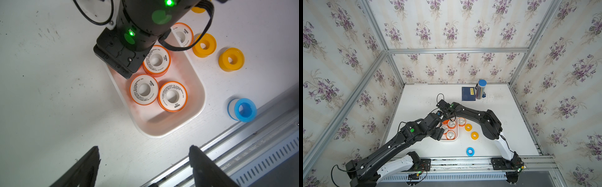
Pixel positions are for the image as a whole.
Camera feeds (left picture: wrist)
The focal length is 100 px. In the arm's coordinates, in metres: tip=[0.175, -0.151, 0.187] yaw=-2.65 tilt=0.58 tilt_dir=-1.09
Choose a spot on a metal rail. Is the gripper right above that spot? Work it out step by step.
Metal rail: pixel (259, 129)
Spot straight below the gripper: (147, 121)
Gap right in the picture ≈ 0.291 m
Gap up in the picture ≈ -0.022 m
Picture right, in the arm's axes = (cos(yaw), sin(yaw)) = (cos(-2.65), sin(-2.65)) = (-0.882, -0.472)
Picture up, in the arm's axes = (-sin(yaw), cos(yaw)) = (0.472, -0.882)
Move = gap right * picture right + gap up * picture up = 0.291 * (-0.882, -0.472) + (-0.022) * (0.472, -0.882) = (-0.267, -0.118) m
Goal = tip + move = (0.175, -0.151) + (-0.267, -0.118) = (-0.092, -0.269) m
Length of the move = sqrt((-0.267)^2 + (-0.118)^2) = 0.292 m
Lined up (within 0.02 m)? 0.292 >= 0.02, so no
